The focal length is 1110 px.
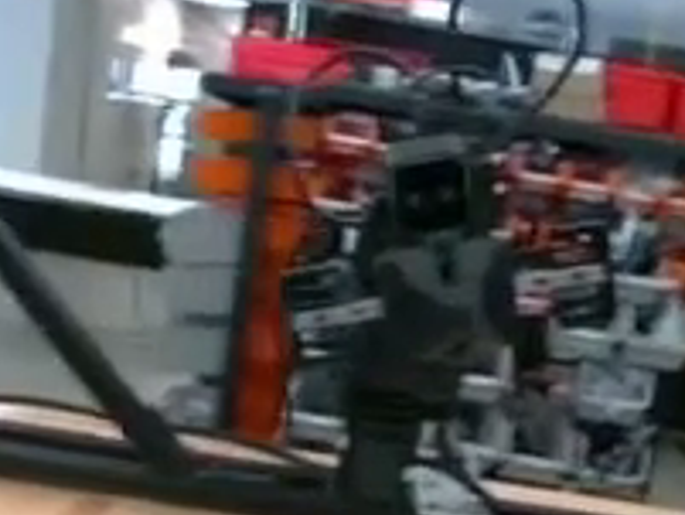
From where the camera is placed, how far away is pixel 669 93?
230.5 centimetres

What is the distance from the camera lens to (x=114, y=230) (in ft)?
15.673

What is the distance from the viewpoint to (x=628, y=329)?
2256 millimetres

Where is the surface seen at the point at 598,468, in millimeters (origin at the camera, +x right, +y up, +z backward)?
(550, -455, -2318)

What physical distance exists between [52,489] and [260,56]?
216.4cm

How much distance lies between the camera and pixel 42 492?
0.736 m

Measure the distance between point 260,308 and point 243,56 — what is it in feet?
2.056

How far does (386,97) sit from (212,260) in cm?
64.5

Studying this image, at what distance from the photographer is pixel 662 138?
7.420 feet

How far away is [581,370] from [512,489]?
147.1cm

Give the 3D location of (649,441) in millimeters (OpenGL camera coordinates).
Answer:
(669, -402, -2354)

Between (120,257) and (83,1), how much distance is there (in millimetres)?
1103

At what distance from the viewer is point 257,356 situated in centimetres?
269.4

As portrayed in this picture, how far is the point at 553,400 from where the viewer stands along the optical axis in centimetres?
232.1

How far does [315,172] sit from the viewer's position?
8.512ft

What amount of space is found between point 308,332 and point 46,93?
14.964 feet

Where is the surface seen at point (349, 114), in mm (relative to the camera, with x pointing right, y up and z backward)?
(17, 311, -2525)

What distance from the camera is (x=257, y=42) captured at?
289.1 centimetres
